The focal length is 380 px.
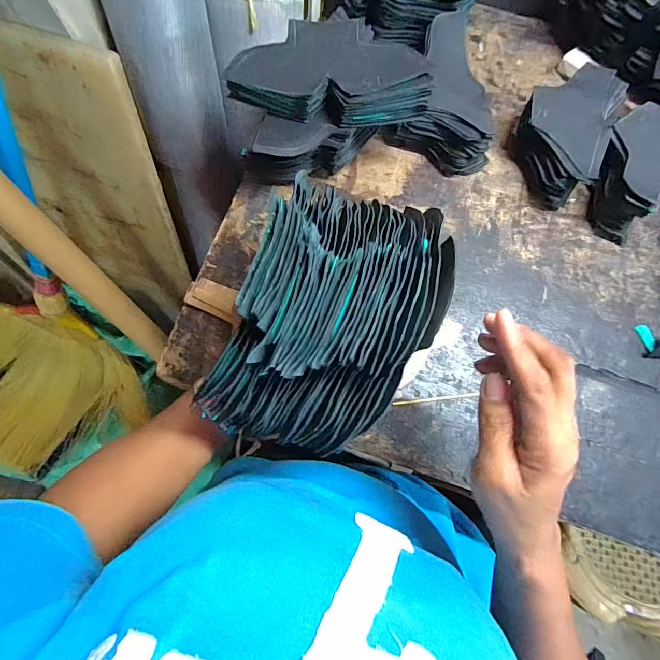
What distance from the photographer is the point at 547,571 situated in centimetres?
25.9

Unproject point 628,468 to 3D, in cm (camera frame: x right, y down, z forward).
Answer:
(29.0, 13.3, 37.7)

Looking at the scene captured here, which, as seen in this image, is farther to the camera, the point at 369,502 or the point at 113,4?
the point at 113,4

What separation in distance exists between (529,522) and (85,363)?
805 mm

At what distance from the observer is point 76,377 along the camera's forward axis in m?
0.771

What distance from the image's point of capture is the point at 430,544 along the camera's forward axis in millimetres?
357

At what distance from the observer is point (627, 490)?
0.372 metres

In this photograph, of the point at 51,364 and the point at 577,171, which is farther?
the point at 51,364

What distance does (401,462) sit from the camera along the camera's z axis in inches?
14.74

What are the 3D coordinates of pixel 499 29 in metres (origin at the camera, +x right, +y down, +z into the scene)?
(0.235, -0.415, 0.510)

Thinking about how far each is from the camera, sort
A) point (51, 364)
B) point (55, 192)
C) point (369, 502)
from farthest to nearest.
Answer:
point (51, 364), point (55, 192), point (369, 502)

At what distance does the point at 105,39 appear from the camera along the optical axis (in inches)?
16.42

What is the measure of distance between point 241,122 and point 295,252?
0.406 metres

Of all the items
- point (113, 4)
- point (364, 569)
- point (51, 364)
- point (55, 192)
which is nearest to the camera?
point (364, 569)

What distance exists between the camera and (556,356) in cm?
22.7

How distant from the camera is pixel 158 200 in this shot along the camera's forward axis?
53.9cm

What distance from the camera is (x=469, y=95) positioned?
1.334ft

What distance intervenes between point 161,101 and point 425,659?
22.44 inches

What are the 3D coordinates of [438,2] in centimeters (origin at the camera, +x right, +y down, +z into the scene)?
(11.9, -35.9, 40.4)

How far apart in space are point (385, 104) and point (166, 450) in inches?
14.67

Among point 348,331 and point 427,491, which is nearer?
point 348,331

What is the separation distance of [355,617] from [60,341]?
0.754m

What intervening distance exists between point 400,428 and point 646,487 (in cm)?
24.1
